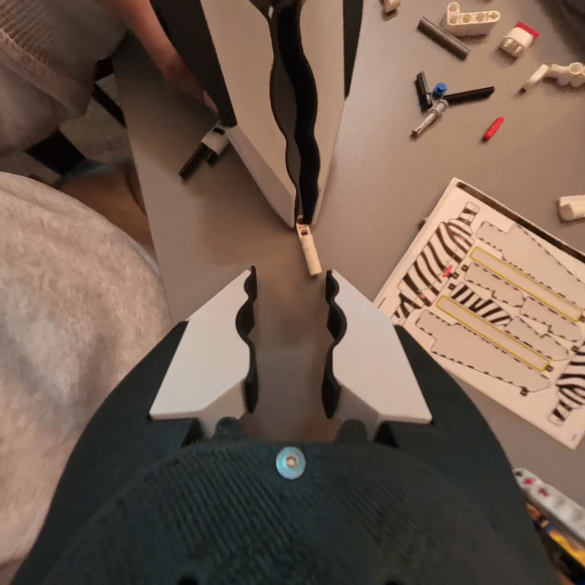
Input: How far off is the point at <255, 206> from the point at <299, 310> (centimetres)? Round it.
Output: 8
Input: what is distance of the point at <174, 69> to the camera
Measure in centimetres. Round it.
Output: 12
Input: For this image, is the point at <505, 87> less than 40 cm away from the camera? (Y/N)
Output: Y
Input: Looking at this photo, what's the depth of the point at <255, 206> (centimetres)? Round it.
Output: 17
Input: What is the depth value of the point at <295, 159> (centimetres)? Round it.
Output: 17
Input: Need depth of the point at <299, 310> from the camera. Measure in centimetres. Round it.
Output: 16
